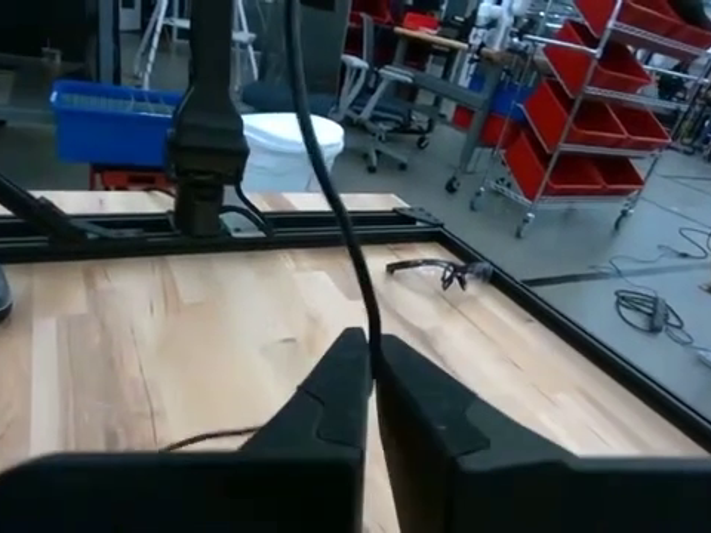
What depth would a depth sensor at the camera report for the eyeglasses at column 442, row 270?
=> 0.66 meters
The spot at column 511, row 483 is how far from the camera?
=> 0.05 meters
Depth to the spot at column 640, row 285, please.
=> 2.85 meters
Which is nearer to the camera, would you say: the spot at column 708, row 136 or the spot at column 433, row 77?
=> the spot at column 433, row 77
